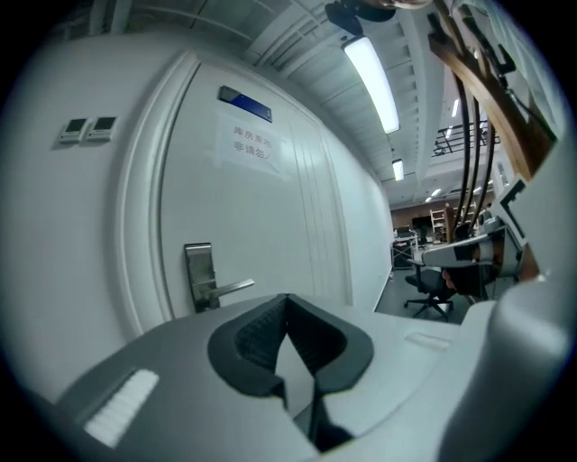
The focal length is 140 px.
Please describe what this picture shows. The picture is a wide-angle view, past a dark gripper in the foreground, of a closed white door with a metal handle and a paper notice, with an office area containing a desk and a chair in the background to the right.
Find which of pixel (397, 275) and the lock plate located at (200, 274) lies farther from the camera. Answer in JSON. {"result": "pixel (397, 275)"}
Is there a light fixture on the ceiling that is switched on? Yes, there is.
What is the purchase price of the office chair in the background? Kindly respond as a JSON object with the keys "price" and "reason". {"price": null, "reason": "The purchase price of the chair cannot be determined from the photo."}
